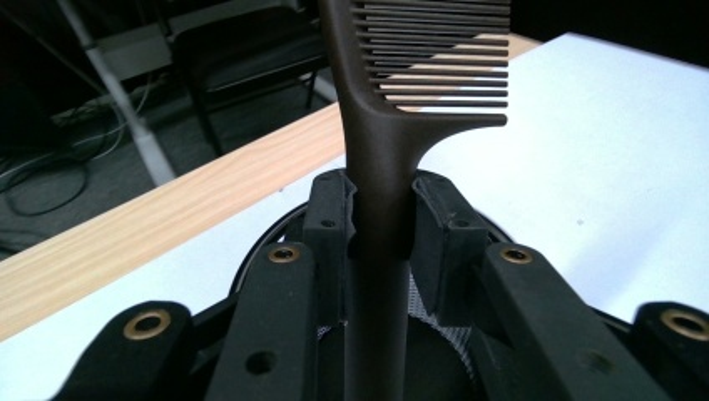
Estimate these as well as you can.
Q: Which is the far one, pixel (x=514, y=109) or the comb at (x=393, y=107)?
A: pixel (x=514, y=109)
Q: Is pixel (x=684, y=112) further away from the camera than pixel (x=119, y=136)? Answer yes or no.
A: no
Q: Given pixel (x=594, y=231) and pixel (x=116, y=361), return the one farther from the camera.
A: pixel (x=594, y=231)
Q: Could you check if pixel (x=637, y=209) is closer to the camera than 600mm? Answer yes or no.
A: yes
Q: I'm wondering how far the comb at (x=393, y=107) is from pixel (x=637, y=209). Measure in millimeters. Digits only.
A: 234
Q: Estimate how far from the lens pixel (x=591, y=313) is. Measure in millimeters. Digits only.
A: 58
